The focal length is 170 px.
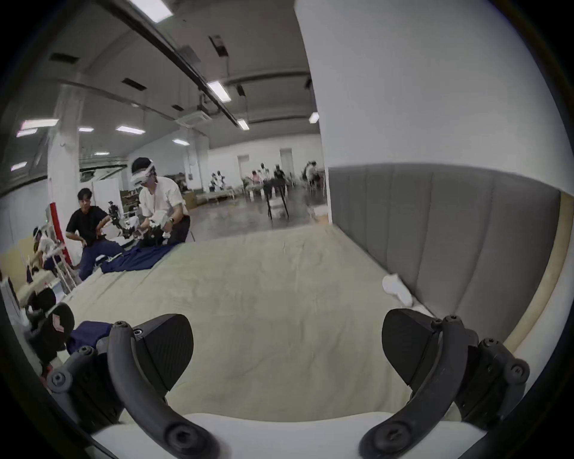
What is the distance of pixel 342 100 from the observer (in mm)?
789

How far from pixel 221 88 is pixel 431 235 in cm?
501.6

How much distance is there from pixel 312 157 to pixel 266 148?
217.6 cm

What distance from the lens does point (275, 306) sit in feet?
1.564

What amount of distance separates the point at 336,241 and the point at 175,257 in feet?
3.058

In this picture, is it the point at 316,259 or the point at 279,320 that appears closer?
the point at 279,320

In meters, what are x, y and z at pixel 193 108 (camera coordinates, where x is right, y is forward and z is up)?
(-2.984, 3.981, 3.889)

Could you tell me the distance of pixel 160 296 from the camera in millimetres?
532

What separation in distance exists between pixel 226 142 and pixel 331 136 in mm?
7430

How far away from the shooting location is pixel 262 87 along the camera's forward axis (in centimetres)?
583.3

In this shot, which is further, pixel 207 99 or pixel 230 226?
pixel 207 99

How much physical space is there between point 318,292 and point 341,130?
0.967 m

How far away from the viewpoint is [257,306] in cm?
48.0

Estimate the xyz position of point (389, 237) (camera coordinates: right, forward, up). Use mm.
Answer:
(345, 504, -24)

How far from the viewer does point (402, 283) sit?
423 mm

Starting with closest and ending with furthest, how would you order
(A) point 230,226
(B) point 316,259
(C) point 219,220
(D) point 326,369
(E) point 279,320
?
(D) point 326,369 < (E) point 279,320 < (B) point 316,259 < (A) point 230,226 < (C) point 219,220

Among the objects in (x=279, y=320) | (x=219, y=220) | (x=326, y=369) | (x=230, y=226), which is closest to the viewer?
(x=326, y=369)

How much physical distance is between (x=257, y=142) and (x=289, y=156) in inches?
62.69

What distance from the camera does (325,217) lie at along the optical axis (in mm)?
2846

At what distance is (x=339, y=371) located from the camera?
0.258m

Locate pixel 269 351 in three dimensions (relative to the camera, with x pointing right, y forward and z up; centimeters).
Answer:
(-4.1, 32.8, -28.2)

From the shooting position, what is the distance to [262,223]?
3.138m

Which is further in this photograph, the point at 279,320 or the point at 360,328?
the point at 279,320
